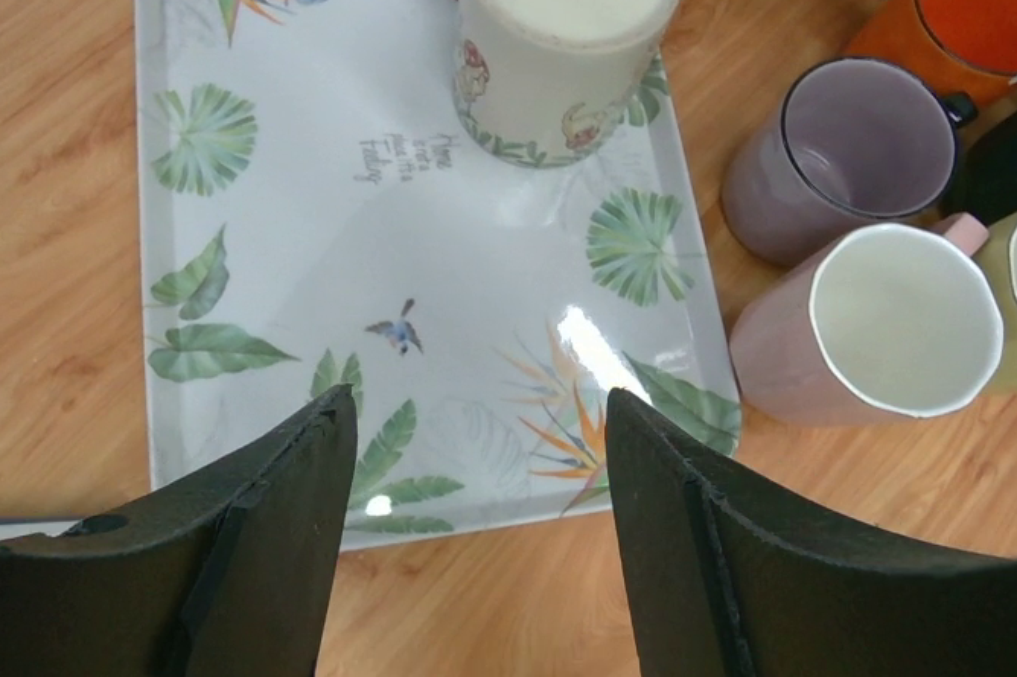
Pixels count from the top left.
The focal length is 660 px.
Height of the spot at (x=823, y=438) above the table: 0 inches
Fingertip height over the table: 8 inches
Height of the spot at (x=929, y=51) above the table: 3 inches
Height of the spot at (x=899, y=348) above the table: 3 inches
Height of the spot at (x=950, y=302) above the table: 4 inches
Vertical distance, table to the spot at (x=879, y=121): 2 inches
